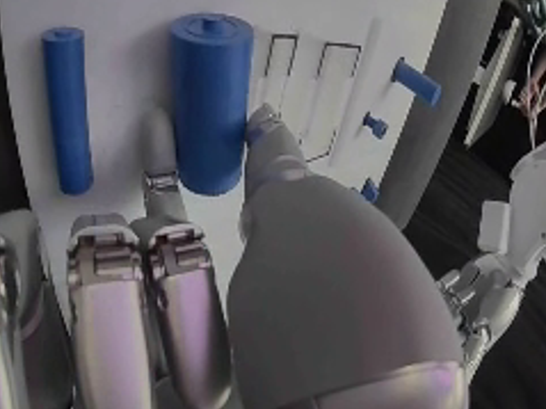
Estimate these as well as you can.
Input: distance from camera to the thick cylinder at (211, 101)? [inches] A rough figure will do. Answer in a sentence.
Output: The depth at the thick cylinder at (211, 101) is 5in.
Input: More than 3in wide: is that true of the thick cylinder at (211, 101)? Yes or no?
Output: No.
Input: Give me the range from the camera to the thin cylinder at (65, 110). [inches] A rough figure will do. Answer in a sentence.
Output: By my estimate, the thin cylinder at (65, 110) is 4in from the camera.
